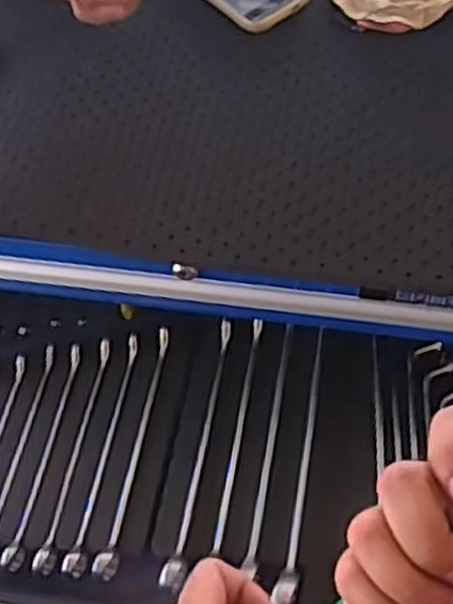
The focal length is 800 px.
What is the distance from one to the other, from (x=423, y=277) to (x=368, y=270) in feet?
0.141

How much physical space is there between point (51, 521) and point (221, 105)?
0.390m

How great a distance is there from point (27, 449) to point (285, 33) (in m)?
0.459

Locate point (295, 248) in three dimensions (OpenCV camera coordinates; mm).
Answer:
(55, -43, 635)

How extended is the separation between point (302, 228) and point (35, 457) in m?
0.317

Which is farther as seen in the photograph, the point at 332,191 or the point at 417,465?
the point at 332,191

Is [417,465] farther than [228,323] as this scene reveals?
No

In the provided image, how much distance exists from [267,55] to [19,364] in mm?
378

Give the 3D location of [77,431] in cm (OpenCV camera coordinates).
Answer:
(-13.3, 11.5, 74.7)

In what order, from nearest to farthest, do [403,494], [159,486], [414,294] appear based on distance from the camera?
[403,494] < [414,294] < [159,486]

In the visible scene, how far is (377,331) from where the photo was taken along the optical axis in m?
0.767

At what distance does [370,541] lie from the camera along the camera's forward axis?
0.318 metres

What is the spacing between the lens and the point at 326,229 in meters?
0.642

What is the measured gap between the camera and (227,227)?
0.653m

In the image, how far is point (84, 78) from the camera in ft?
2.427

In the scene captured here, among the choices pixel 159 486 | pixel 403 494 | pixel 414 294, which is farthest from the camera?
pixel 159 486

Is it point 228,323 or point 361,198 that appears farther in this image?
point 228,323

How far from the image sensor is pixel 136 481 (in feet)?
2.356

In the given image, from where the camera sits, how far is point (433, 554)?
0.309 metres

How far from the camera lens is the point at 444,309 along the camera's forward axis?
64.8cm

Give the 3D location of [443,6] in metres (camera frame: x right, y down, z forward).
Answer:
(0.209, -0.284, 0.743)

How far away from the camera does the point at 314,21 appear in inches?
30.44

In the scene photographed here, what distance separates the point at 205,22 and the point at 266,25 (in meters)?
0.062
